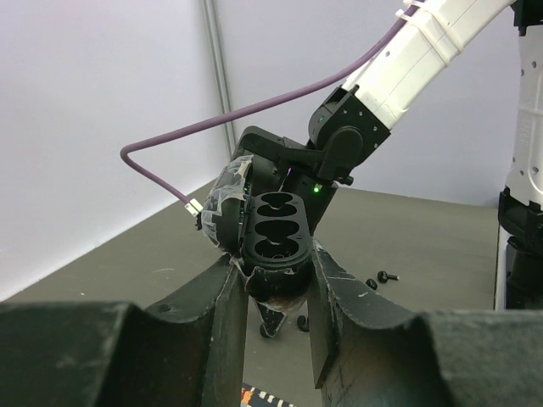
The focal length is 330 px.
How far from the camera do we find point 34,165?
60.3cm

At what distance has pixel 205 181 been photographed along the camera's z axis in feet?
3.244

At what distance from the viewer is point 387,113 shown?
0.313 meters

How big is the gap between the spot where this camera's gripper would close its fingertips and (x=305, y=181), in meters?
0.201

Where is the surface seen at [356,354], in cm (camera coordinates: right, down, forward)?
(1.2, 2.2, 4.9)

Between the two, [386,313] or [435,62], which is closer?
[386,313]

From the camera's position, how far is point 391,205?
72.9cm

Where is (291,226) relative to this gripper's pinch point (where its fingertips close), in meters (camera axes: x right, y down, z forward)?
(0.005, -0.010, -0.018)

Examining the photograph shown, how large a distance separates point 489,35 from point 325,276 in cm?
71.9

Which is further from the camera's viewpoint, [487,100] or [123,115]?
[123,115]

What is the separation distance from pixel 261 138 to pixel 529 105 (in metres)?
0.284

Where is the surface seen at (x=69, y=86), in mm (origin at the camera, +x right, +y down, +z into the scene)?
(-397, -227, 629)

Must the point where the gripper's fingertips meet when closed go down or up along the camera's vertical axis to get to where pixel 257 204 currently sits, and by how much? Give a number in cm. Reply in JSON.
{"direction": "up", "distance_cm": 1.9}

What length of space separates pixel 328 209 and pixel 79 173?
1.739 ft

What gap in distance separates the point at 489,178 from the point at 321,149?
0.563 m

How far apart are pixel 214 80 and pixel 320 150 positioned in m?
0.728

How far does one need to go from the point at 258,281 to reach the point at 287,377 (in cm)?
32.9

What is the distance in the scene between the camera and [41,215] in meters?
0.625

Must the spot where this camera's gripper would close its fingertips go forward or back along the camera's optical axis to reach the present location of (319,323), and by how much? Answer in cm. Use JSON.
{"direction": "back", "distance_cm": 5.8}

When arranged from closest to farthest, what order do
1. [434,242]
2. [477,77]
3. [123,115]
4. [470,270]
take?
[470,270] → [434,242] → [477,77] → [123,115]

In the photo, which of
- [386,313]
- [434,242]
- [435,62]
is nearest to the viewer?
[386,313]

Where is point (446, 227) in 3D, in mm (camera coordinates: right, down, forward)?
(327, 45, 630)

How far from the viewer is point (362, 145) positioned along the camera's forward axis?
0.320m

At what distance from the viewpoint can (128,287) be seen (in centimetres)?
56.4

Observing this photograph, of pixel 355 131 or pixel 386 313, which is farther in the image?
pixel 355 131

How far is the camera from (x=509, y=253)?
1.470 ft

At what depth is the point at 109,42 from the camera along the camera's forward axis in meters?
0.682
